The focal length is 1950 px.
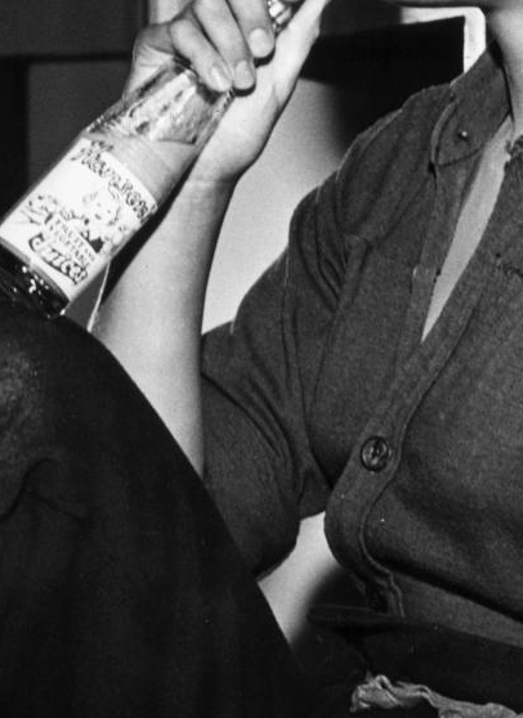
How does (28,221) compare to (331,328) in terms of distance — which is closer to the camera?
(28,221)

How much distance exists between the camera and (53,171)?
1.01m

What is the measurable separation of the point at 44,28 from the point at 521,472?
139 cm

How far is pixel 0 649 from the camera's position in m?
1.04

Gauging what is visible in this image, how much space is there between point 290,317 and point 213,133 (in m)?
0.15

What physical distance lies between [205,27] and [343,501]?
0.28m

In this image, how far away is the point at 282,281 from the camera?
126 centimetres

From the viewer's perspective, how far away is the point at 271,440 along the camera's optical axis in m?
1.23

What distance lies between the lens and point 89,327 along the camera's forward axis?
1192 millimetres

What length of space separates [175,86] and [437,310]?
0.65 feet

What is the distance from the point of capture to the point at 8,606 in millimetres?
1030

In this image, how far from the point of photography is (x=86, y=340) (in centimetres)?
103

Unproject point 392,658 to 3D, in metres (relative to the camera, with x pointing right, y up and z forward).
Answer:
(0.07, -0.17, 1.08)

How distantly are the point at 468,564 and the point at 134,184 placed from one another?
27 centimetres

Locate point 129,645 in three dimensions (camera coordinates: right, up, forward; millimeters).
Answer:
(-71, -154, 1040)

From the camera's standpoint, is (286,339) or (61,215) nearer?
(61,215)

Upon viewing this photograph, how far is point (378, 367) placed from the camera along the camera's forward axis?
1.15 metres

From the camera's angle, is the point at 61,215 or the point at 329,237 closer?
the point at 61,215

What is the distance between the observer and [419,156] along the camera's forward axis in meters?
1.22

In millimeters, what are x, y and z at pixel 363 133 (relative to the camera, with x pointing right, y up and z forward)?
(68, 149, 1289)

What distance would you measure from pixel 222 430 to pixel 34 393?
9.9 inches
